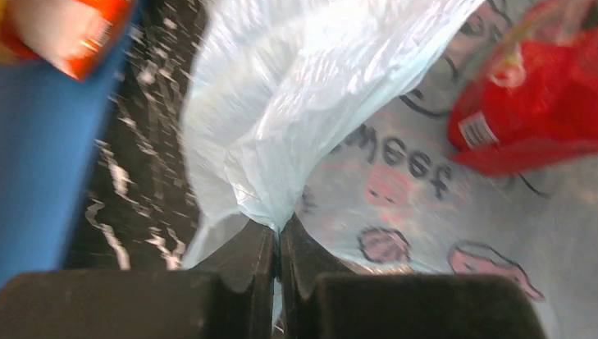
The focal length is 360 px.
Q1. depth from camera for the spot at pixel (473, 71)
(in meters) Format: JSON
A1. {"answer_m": 0.313}

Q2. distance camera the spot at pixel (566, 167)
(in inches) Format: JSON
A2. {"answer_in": 11.9}

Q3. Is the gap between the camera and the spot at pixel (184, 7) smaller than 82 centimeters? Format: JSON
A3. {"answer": true}

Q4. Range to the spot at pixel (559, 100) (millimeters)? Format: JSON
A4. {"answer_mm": 189}

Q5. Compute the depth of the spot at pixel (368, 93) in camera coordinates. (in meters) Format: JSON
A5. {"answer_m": 0.155}

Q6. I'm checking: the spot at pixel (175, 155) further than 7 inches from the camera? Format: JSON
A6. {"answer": true}

